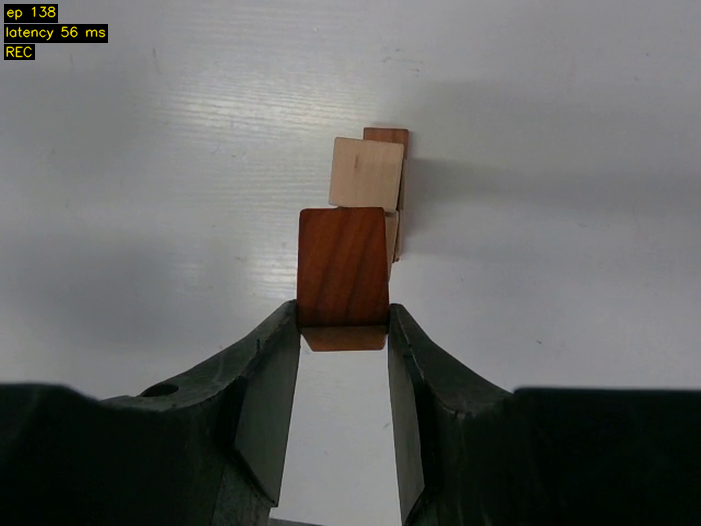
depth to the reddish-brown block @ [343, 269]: 14 centimetres
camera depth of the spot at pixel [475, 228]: 30 centimetres
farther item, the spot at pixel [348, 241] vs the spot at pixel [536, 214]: the spot at pixel [536, 214]
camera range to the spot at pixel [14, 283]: 36 centimetres
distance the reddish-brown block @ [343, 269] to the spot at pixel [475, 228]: 19 centimetres
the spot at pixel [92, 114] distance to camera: 32 centimetres
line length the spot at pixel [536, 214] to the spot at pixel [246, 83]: 22 centimetres
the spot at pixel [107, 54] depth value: 30 centimetres
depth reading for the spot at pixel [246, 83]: 30 centimetres
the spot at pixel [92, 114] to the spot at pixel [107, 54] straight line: 4 centimetres
